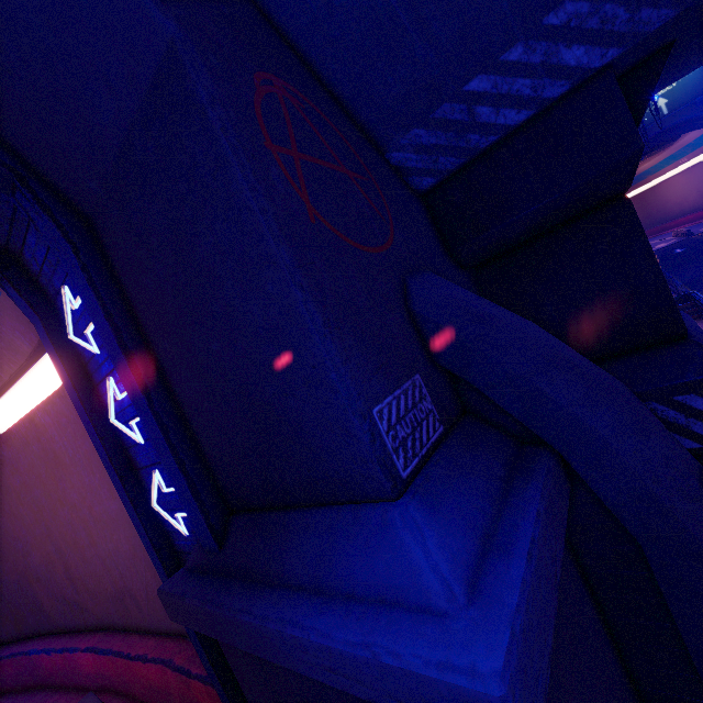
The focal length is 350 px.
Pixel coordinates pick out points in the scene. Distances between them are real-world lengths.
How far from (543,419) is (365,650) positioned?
237cm

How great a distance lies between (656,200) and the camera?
57.8m

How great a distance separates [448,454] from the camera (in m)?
3.24

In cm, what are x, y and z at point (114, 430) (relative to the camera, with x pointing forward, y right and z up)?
(547, -369, -122)

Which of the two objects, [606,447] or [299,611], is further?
[606,447]

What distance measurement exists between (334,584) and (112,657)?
10172 millimetres

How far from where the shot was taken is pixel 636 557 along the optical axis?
11.2 ft

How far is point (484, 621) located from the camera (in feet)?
6.58

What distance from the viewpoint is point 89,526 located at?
8.91m

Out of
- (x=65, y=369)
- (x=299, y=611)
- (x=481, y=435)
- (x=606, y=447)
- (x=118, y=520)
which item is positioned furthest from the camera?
(x=118, y=520)

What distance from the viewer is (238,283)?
116 inches

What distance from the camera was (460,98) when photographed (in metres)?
3.97

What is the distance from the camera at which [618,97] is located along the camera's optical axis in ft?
12.2

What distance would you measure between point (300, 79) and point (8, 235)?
4.58m

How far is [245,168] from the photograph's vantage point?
259cm

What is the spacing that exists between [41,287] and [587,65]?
7.58m

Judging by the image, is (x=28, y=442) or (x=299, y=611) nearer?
(x=299, y=611)

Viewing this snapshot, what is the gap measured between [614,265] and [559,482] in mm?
2945

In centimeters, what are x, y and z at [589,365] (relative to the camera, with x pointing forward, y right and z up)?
(362, 245, -14)

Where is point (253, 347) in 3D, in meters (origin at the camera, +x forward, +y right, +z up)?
(3.09, -0.87, 0.03)

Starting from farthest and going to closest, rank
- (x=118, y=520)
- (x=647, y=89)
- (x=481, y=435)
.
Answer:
(x=118, y=520) > (x=647, y=89) > (x=481, y=435)

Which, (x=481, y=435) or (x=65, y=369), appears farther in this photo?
(x=65, y=369)

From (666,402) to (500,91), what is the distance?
4.11 metres
